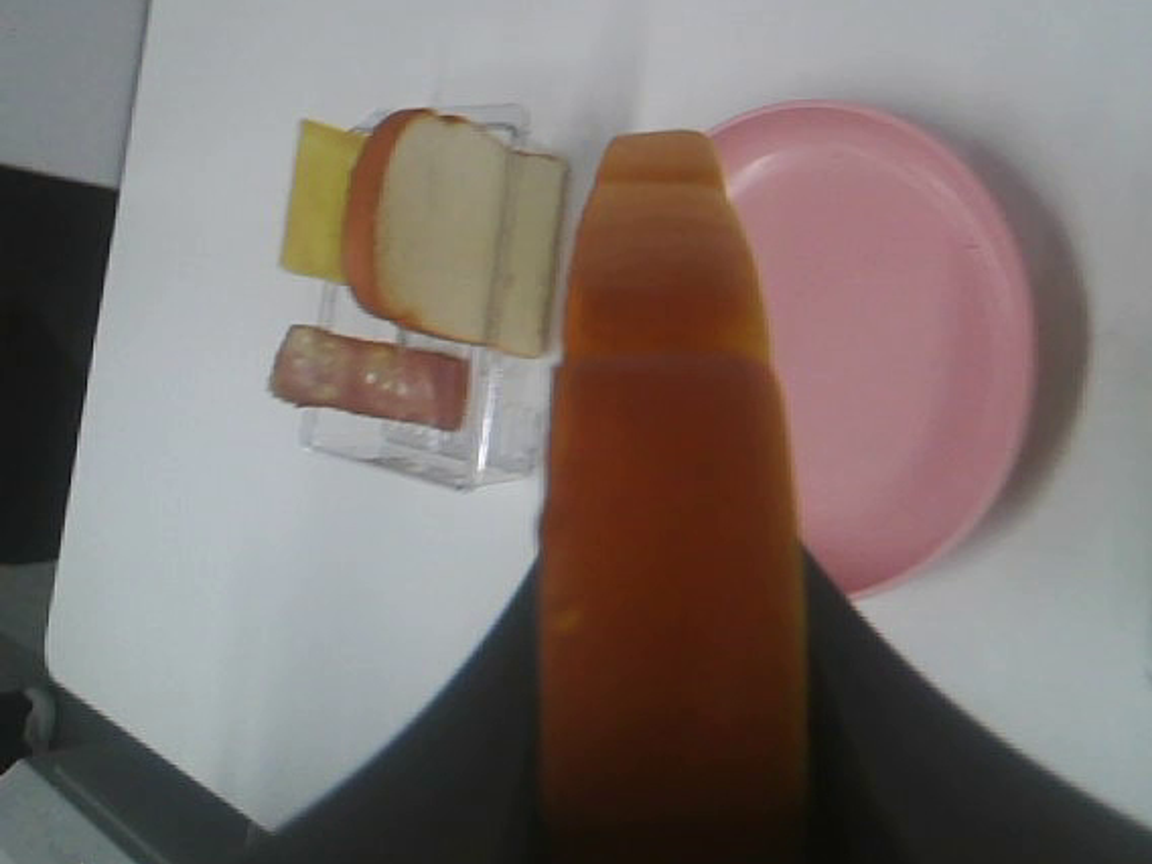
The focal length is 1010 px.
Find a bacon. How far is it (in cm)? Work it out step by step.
Pixel: (368, 378)
Edges: (363, 413), (377, 342)
Size in the image = √((377 - 363)² + (413 - 342)²) = 72 px
Real size ≈ 4.0 cm
Depth = focal length × real size / size in the image = 1010 × 4.0 / 72 = 56.1 cm
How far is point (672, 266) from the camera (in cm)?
9.4
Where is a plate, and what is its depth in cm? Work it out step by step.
Pixel: (889, 266)
Edges: (846, 106), (947, 551)
Size in the image = √((947 - 846)² + (551 - 106)²) = 456 px
Real size ≈ 17.9 cm
Depth = focal length × real size / size in the image = 1010 × 17.9 / 456 = 39.6 cm
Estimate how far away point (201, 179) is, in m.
0.740
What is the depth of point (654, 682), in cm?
7.2
